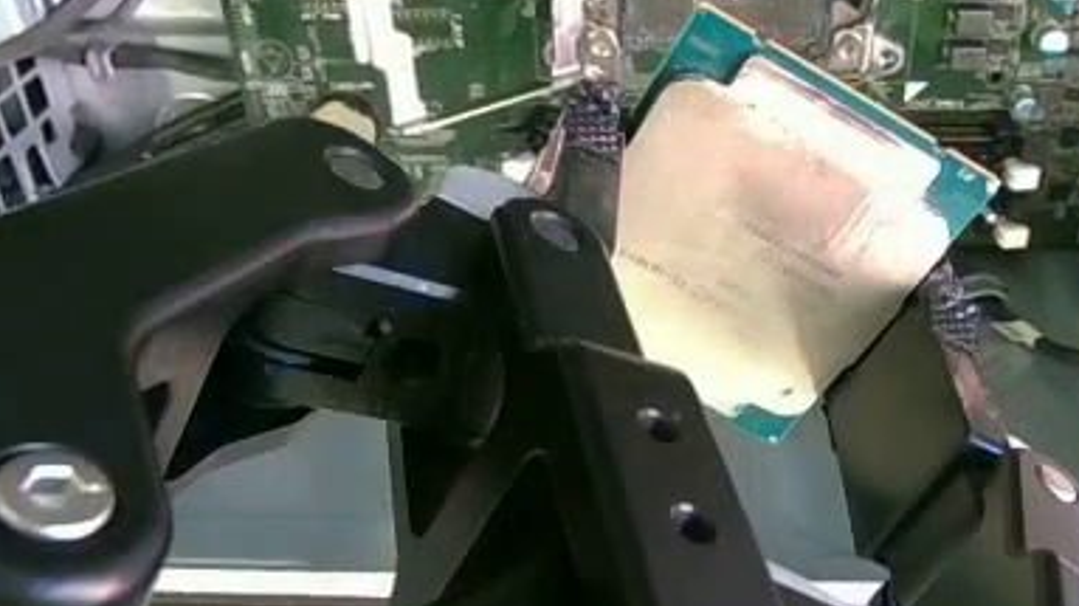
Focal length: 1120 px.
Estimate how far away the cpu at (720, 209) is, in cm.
14.9
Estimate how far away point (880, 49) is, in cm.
31.8
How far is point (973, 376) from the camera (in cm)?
13.7
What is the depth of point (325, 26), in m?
0.319
